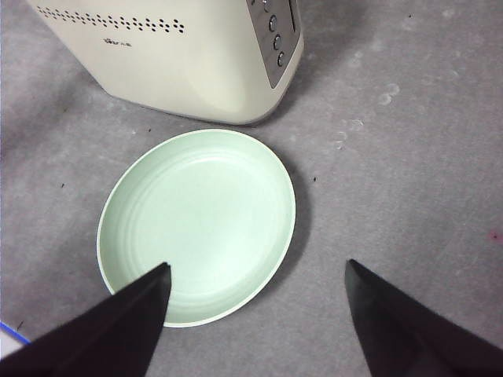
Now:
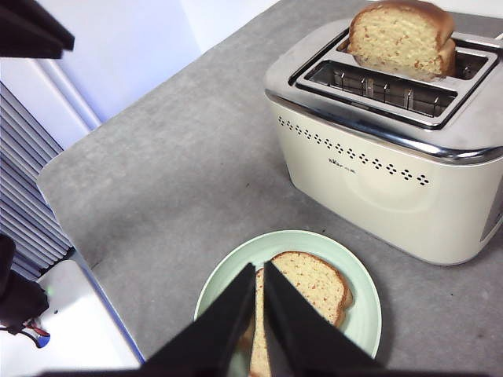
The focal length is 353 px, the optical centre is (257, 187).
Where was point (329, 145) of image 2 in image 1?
[93, 21]
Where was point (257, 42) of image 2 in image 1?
out of view
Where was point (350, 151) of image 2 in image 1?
[110, 19]
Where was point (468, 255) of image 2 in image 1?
[269, 105]
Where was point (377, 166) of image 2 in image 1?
[139, 26]
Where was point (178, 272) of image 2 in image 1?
[7, 220]
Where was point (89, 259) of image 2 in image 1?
out of view
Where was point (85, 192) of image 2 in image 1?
out of view
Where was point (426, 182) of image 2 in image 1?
[182, 27]
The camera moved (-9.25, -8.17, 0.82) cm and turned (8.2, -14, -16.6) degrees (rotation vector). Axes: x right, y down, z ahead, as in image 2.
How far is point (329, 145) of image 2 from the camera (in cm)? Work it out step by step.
Same point in image 1: (93, 21)
Lens distortion: small
Without the rotation = (93, 21) rotated by (-8.2, 14, 16.6) degrees = (234, 64)
Shift in x = 234 - 329 = -95 px
Pixels from centre = 234 - 257 = -23 px
Depth = (focal length · move right - pixels from centre · move ahead) / shift = (353 · (-9.25) - (-23) · 0.82) / (-95) = (-3265.25 - (-18.86)) / (-95) = -3246.39 / (-95) = 34.2 cm
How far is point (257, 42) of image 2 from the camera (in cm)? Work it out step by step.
Same point in image 1: out of view, so can't triangulate
Estimated depth ≈ 82.3 cm
